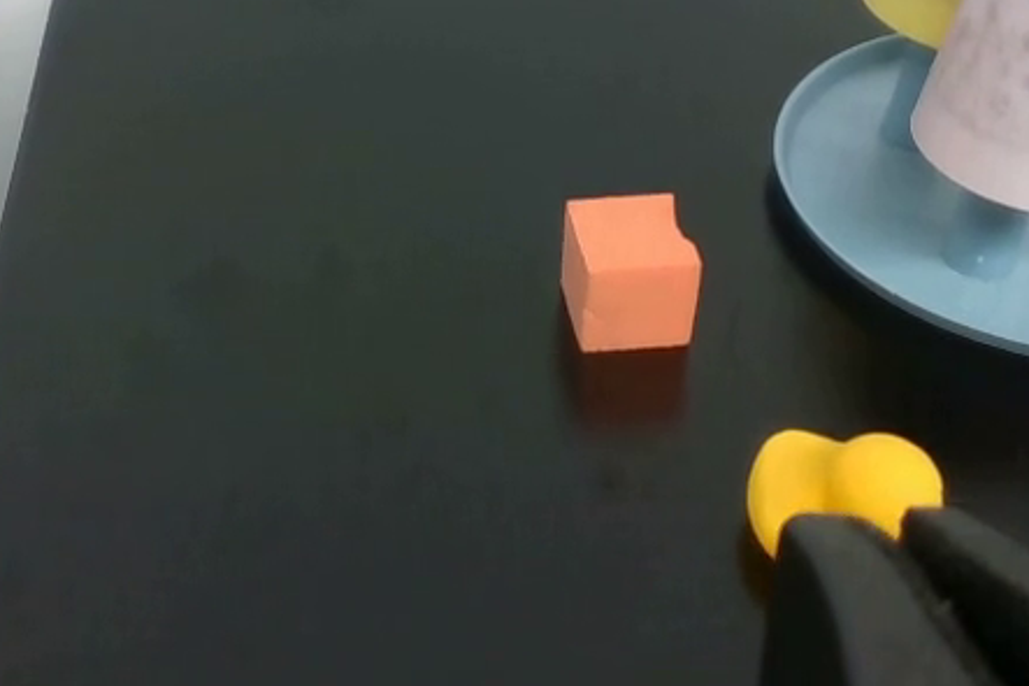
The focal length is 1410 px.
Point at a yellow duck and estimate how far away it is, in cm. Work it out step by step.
Pixel: (876, 475)
Edges: (746, 496), (937, 471)
Size in the image = √((937 - 746)² + (496 - 471)²) = 193 px
Real size ≈ 5.4 cm
Depth = focal length × real size / size in the image = 1410 × 5.4 / 193 = 39.5 cm
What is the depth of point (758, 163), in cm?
56.7
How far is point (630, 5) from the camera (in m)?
0.667
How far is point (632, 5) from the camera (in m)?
0.667
